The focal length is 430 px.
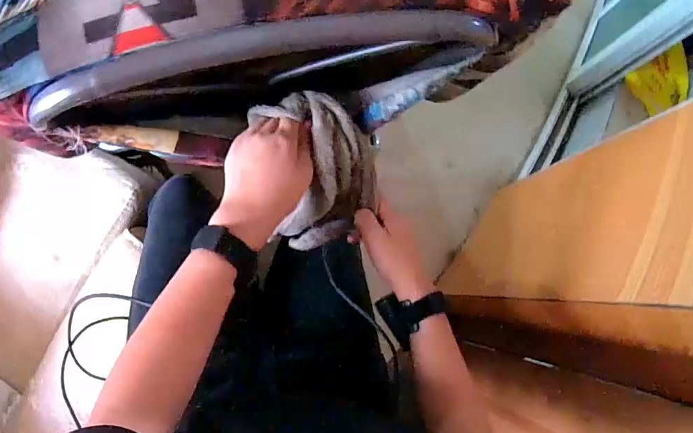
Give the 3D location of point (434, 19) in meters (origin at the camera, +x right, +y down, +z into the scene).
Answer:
(0.077, -0.157, 0.312)

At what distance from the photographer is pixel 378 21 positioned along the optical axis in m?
0.304

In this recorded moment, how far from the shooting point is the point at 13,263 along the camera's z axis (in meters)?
0.677

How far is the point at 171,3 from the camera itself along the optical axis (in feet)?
0.823

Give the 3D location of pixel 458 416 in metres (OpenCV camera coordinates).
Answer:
(0.124, 0.193, 0.392)

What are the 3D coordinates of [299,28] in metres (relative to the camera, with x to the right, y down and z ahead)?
(-0.027, -0.138, 0.293)

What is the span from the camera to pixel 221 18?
10.51 inches

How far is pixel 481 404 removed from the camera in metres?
0.405

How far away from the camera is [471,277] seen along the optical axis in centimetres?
90.7

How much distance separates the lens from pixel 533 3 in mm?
330

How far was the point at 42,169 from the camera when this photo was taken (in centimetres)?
68.3

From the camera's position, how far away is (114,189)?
693 millimetres
